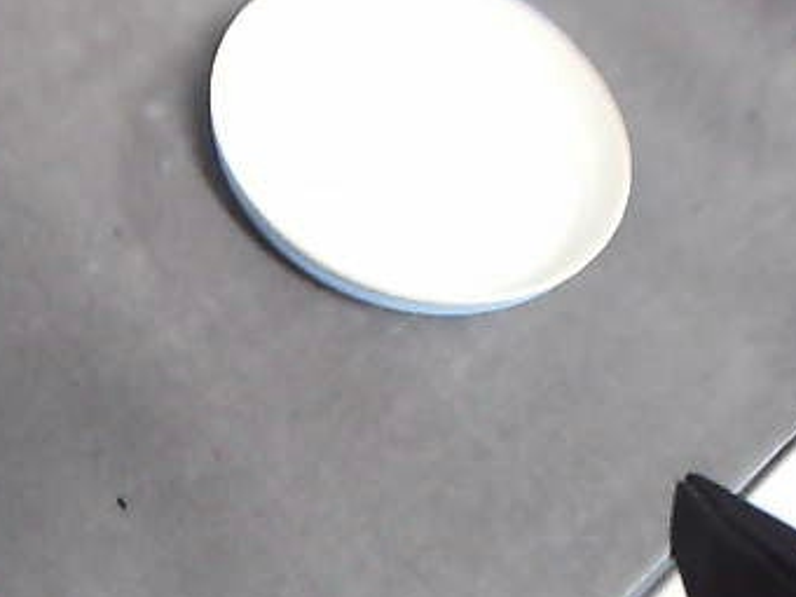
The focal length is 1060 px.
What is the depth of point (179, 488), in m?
0.427
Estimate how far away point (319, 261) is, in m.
0.466
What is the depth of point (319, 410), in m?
0.453
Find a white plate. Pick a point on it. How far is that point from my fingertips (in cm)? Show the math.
Where the fingertips would meet: pixel (293, 511), depth: about 12.3 cm
White plate: pixel (420, 139), depth: about 51.9 cm
Ahead = object depth - fingertip depth = 51.9 - 12.3 = 39.6 cm
Right of the fingertips: about 6.5 cm
Down from the fingertips: about -8.7 cm
Distance = sqrt(ahead^2 + right^2 + down^2) = sqrt(39.6^2 + 6.5^2 + (-8.7)^2) = 41.1 cm
